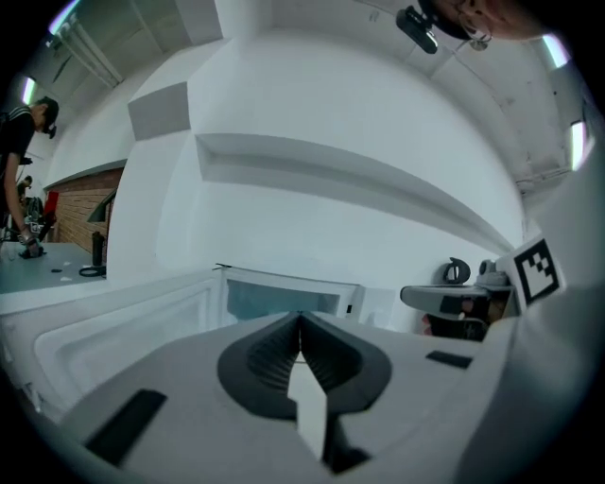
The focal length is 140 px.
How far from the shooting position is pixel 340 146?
0.470m

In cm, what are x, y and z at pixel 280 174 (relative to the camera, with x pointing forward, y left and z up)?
(59.6, 10.1, 30.2)

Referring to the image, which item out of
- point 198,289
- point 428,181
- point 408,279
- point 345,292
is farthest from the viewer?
point 408,279

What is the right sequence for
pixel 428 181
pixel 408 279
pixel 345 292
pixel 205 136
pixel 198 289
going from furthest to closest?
pixel 408 279 > pixel 428 181 > pixel 205 136 > pixel 345 292 > pixel 198 289

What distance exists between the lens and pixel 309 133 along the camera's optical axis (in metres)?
0.457

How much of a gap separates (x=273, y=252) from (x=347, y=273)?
13.42 inches

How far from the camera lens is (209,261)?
1.841 feet

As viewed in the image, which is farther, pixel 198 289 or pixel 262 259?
pixel 262 259

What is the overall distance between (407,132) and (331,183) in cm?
50.1

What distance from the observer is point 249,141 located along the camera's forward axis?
18.79 inches

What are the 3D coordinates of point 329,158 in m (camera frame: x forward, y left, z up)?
(0.544, -0.111, 0.353)

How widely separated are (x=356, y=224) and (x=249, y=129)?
1.968ft

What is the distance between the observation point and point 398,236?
0.659 metres

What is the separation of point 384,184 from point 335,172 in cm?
27.3

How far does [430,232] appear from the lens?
2.261ft

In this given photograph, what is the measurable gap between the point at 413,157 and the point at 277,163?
64.2 centimetres

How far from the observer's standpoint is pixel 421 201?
0.681 m

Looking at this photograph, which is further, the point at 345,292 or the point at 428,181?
the point at 428,181

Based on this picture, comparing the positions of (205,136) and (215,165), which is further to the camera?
(215,165)

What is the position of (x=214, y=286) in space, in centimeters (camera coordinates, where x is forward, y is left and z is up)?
(26.8, 18.9, -9.6)

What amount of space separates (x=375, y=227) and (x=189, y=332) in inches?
29.67

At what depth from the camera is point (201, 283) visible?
0.224 meters

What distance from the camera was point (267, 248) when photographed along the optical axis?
23.06 inches
